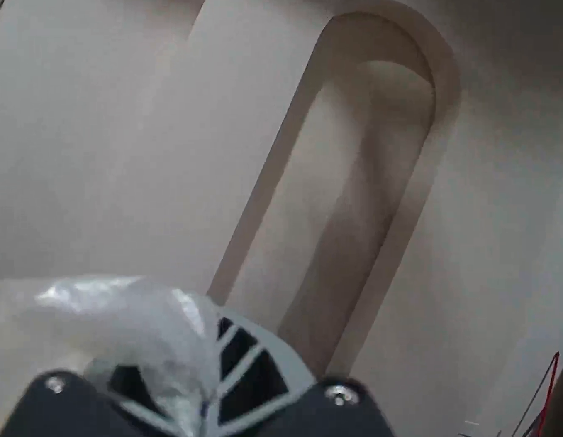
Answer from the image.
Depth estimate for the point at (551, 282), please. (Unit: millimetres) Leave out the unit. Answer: 2585
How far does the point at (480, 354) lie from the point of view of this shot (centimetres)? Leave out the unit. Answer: 219.5
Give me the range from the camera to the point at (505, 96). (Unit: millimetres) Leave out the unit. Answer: 2057
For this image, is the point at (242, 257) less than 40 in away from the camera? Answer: no
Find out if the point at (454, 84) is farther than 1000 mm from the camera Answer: yes
